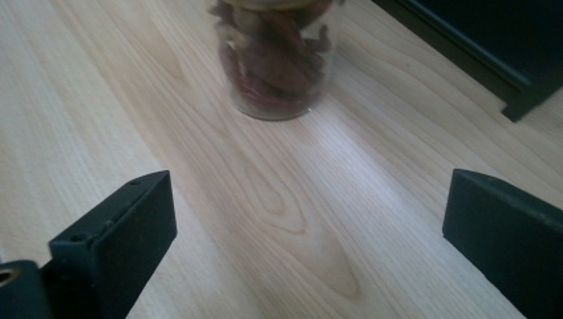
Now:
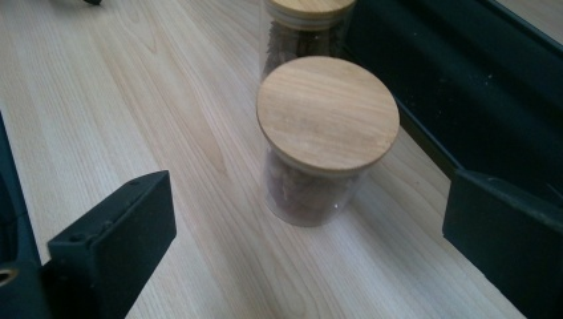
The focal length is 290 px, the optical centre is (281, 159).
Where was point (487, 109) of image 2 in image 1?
out of view
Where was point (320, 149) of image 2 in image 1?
out of view
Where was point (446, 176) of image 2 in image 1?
[442, 54]
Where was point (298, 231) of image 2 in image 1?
[270, 128]
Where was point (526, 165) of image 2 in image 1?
[538, 25]
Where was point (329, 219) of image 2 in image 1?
[305, 108]
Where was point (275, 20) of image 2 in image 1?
out of view
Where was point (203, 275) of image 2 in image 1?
hidden
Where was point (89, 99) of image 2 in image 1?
[22, 22]
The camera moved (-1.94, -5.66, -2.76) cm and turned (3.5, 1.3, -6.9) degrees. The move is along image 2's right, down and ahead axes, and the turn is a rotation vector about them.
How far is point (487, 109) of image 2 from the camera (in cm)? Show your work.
In image 1: out of view, so can't triangulate
Depth ≈ 23.7 cm
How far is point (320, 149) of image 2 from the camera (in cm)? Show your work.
In image 1: out of view, so can't triangulate
Depth ≈ 12.3 cm
